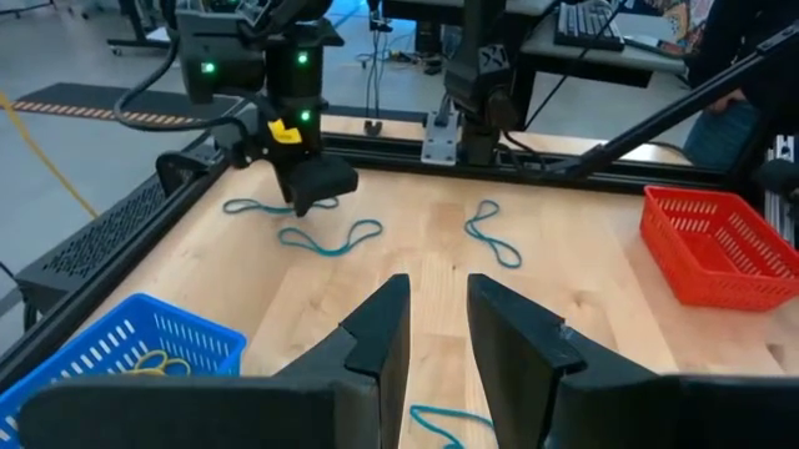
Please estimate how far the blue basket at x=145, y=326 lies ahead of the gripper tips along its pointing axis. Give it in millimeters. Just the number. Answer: 181
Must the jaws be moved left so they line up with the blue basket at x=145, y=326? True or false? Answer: True.
